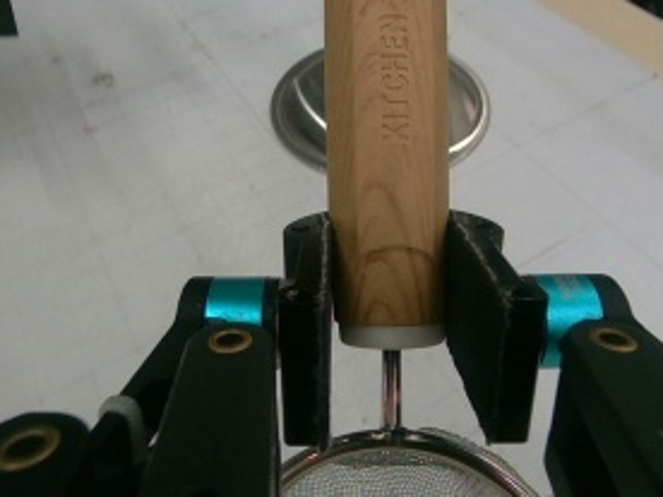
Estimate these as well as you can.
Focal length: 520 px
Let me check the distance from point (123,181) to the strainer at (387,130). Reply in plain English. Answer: Straight line: 0.271 metres.
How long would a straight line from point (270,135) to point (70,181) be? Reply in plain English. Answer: It's about 0.129 metres.
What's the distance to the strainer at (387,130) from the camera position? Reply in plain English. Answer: 0.095 metres.
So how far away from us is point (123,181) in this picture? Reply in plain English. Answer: It's roughly 0.326 metres from the lens.
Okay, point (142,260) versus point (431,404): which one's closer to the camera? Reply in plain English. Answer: The nearer one is point (431,404).
